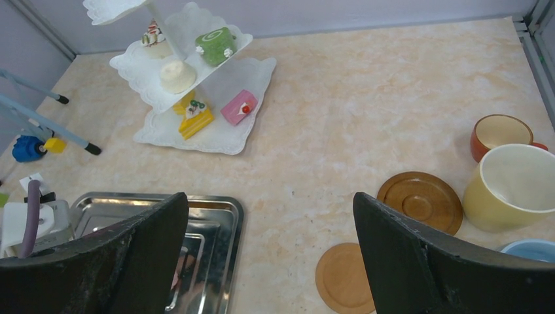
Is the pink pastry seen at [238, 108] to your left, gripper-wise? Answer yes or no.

yes

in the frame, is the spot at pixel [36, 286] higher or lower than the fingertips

In the frame, the spot at pixel [36, 286] appears lower than the fingertips.

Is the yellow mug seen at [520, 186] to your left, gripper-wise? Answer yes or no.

no

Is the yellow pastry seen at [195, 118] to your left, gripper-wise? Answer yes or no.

yes

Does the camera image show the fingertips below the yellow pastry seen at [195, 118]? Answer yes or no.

Yes.

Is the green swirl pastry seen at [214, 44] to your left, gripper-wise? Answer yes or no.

yes

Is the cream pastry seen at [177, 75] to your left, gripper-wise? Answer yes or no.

yes

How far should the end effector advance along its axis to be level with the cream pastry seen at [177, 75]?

About 29.4 centimetres along the axis.

